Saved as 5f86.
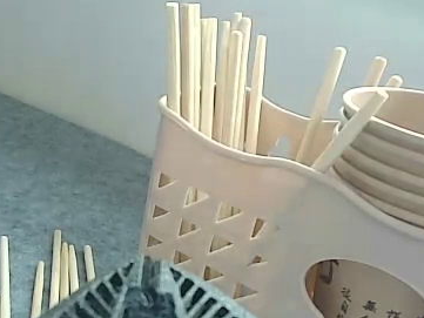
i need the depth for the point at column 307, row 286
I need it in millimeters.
207 millimetres
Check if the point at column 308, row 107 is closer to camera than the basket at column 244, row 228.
No
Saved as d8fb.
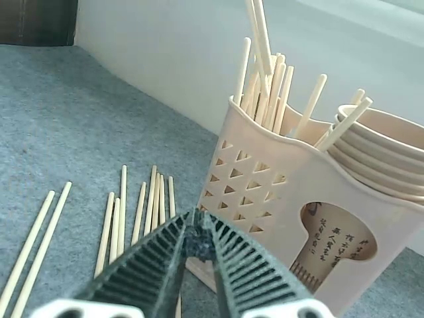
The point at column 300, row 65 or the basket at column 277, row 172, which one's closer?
The basket at column 277, row 172
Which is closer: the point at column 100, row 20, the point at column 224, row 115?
The point at column 224, row 115
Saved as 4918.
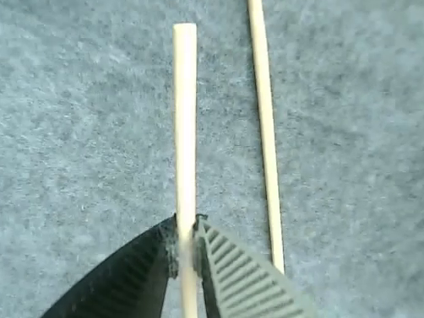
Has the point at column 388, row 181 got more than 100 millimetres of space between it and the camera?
Yes
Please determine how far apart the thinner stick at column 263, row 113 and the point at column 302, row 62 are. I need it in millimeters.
25 millimetres
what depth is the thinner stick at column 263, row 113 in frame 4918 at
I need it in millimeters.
163 millimetres
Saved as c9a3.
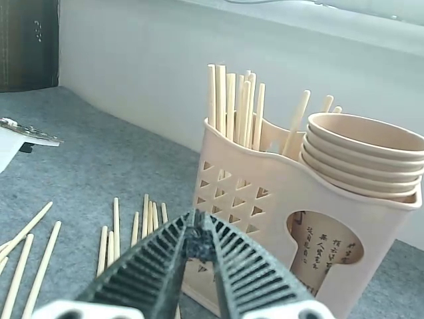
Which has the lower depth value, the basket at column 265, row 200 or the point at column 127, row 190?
The basket at column 265, row 200
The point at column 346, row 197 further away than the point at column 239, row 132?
No
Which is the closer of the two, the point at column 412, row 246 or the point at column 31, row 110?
The point at column 412, row 246
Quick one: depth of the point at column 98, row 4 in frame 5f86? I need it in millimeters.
541 millimetres
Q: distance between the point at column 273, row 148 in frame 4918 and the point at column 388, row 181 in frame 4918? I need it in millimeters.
57 millimetres
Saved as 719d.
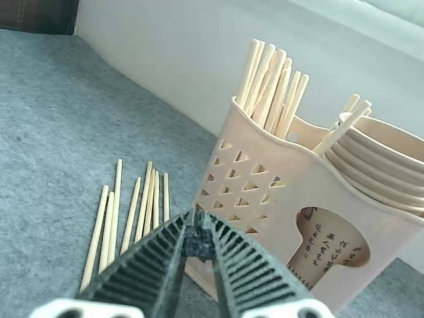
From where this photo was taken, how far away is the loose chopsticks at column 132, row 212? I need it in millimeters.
299 millimetres
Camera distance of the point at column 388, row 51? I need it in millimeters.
384 millimetres
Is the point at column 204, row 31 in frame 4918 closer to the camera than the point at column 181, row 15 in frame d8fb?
Yes
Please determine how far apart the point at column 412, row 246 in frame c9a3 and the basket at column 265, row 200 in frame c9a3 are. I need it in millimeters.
346 millimetres
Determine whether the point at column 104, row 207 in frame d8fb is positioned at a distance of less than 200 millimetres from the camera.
No
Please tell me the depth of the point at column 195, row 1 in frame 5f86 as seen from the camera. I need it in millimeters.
495 millimetres
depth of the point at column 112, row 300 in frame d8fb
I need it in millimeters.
79 millimetres
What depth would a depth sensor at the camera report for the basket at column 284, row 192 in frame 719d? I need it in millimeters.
198 millimetres
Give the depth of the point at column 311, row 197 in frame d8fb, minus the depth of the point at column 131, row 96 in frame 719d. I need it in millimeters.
-348 millimetres
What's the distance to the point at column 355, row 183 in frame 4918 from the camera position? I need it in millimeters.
180 millimetres
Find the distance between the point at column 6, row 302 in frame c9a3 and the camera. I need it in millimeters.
228 millimetres
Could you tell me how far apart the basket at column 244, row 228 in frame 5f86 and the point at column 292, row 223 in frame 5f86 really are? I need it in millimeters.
21 millimetres
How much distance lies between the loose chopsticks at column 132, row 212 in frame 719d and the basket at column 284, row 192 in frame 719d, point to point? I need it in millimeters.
167 millimetres
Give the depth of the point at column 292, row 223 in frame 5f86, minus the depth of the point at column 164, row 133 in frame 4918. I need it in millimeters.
27 millimetres
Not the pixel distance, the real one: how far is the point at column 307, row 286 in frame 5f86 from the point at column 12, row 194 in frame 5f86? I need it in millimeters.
294 millimetres
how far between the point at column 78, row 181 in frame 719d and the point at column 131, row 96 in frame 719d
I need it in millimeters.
267 millimetres
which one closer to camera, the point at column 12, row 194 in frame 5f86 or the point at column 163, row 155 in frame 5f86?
The point at column 163, row 155 in frame 5f86
